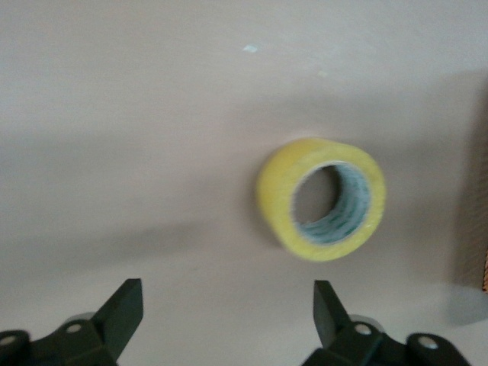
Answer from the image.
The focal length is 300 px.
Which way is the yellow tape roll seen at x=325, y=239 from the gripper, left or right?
right

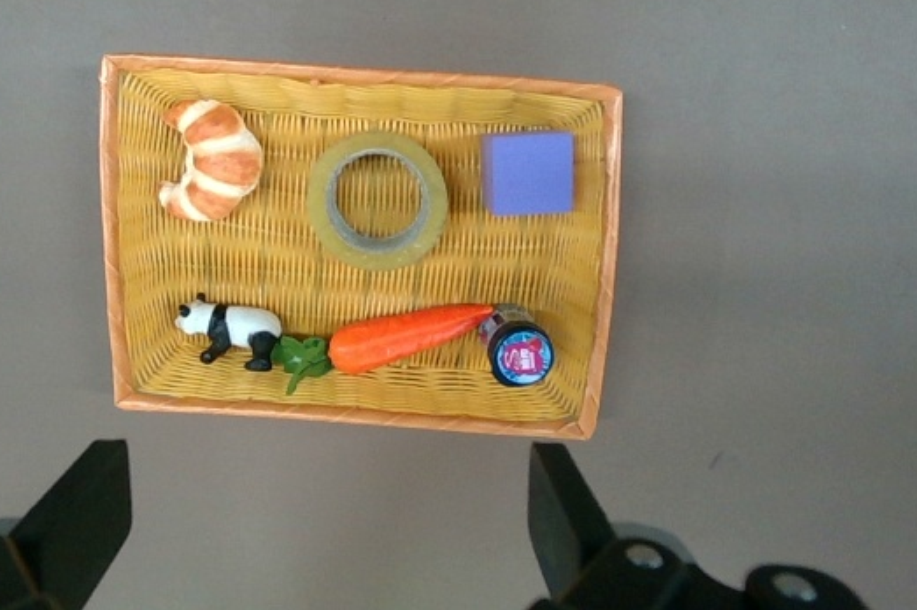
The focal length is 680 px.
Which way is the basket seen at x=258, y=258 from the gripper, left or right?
left

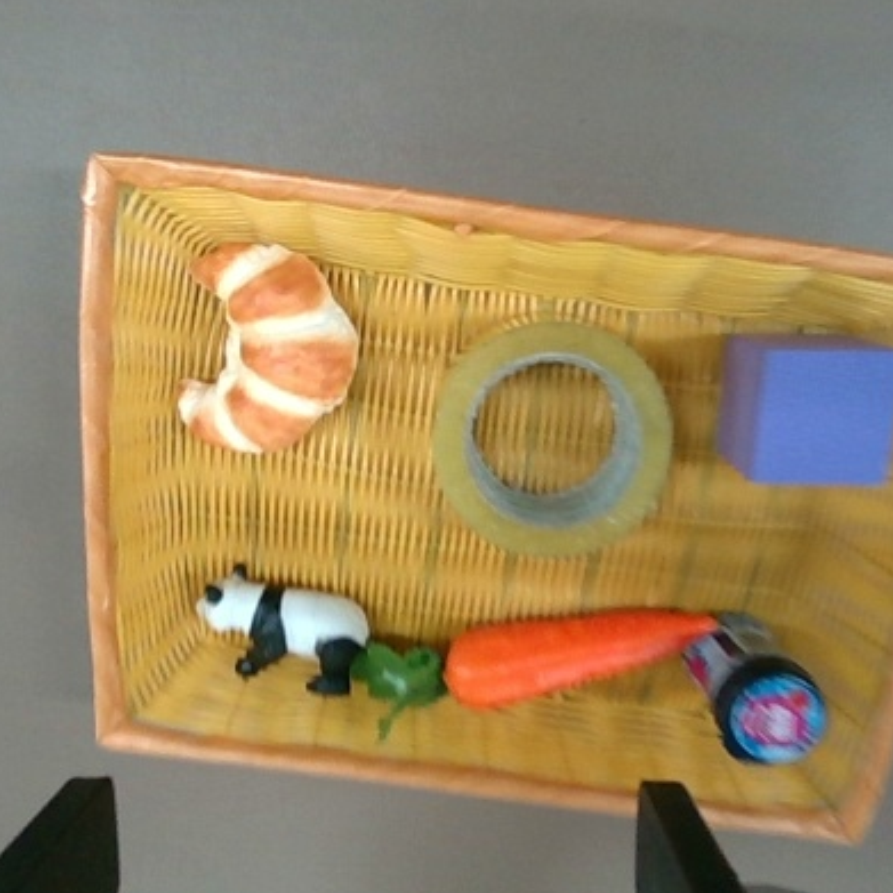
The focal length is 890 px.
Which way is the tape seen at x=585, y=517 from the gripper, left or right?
right

